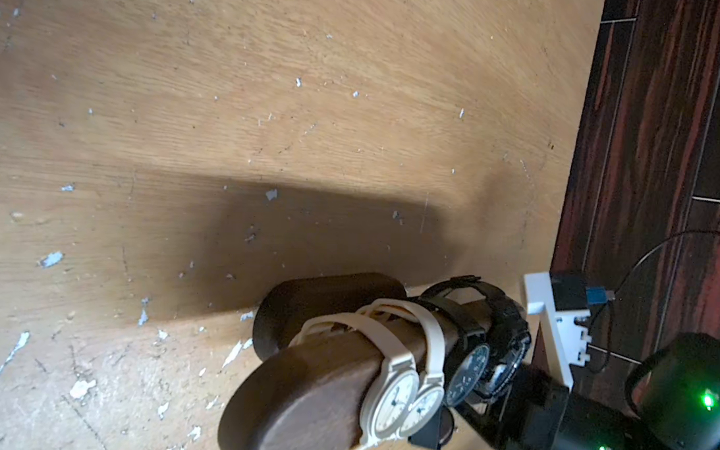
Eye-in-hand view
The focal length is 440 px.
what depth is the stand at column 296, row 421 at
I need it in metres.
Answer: 0.152 m
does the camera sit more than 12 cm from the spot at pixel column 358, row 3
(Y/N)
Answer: Y
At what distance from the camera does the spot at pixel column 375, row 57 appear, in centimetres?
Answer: 28.1 cm
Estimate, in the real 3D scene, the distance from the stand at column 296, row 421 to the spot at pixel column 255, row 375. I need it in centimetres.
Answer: 2.1 cm
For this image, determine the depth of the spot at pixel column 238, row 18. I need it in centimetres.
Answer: 20.2 cm
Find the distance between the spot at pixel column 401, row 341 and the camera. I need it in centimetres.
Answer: 19.6 cm
